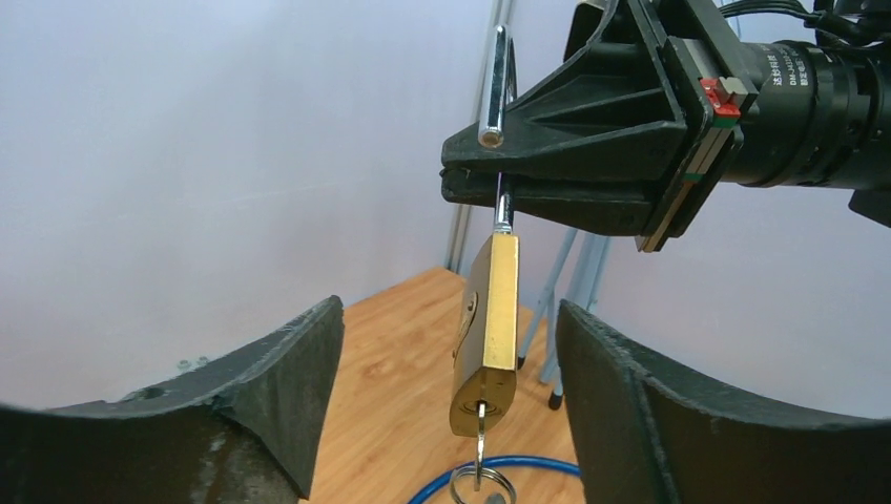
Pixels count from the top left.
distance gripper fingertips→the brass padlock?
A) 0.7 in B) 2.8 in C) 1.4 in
C
